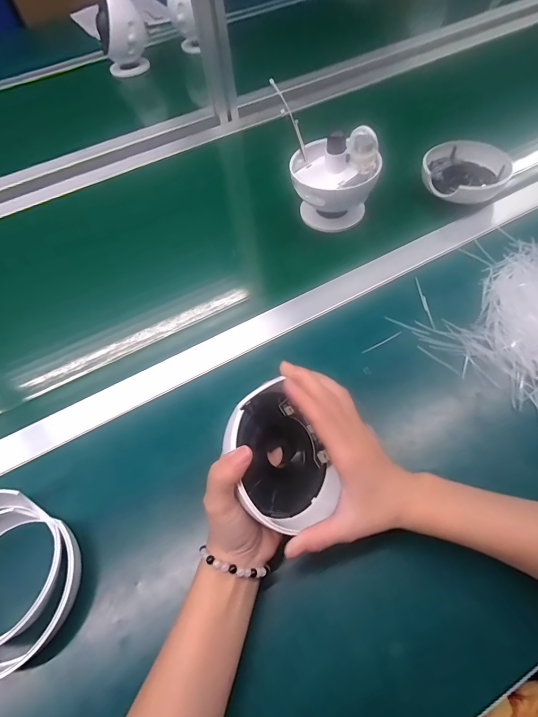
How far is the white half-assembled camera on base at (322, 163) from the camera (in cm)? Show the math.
Edge pixels: (274, 81), (306, 225)
Physical span ≈ 20.5 cm
Apparent span = √((306 - 274)² + (225 - 81)²) = 148 px
Focal length ≈ 360 px
Depth = focal length × physical span / apparent span = 360 × 20.5 / 148 = 49.9 cm
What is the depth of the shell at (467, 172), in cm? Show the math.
Edge pixels: (421, 171), (513, 171)
Physical span ≈ 13.3 cm
Apparent span = 513 - 421 = 92 px
Depth = focal length × physical span / apparent span = 360 × 13.3 / 92 = 52.0 cm
